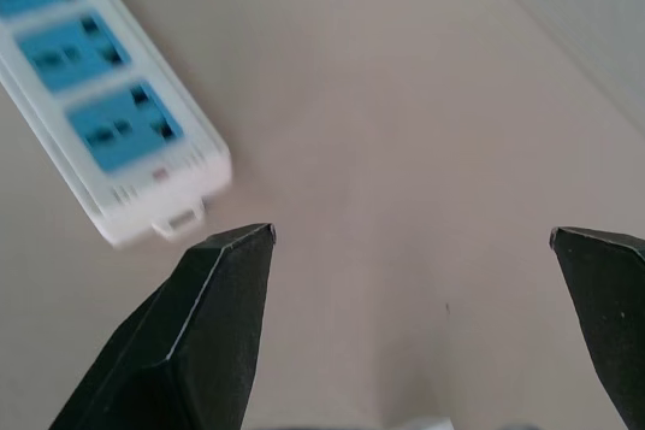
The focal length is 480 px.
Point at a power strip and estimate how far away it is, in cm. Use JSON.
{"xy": [124, 131], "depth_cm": 19.9}
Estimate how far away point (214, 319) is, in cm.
6.8
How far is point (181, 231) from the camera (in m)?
0.21
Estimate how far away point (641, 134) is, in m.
0.33
